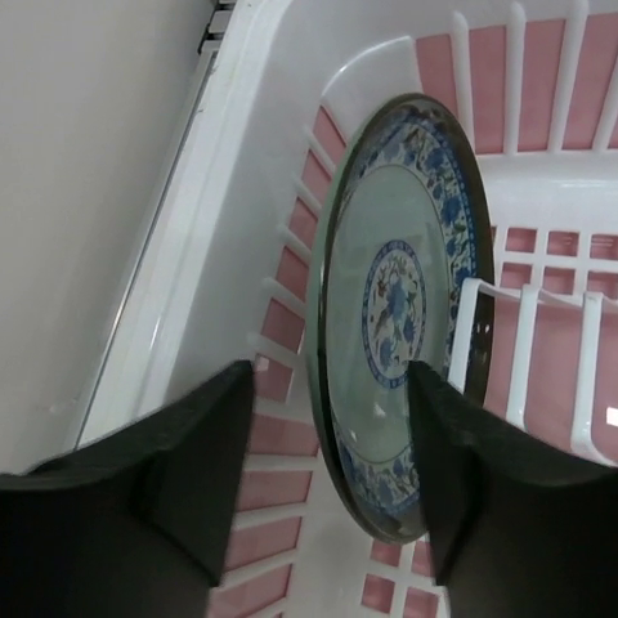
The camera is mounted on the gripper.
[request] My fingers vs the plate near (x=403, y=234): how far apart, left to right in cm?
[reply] Right: 2.6 centimeters
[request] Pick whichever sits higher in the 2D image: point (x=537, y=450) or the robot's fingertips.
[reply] The robot's fingertips
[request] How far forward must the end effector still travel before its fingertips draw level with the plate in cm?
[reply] About 5.3 centimeters
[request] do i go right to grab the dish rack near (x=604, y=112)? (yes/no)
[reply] Yes
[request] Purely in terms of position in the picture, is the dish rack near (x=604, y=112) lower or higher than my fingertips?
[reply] Higher
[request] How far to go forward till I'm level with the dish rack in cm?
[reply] About 11.7 centimeters
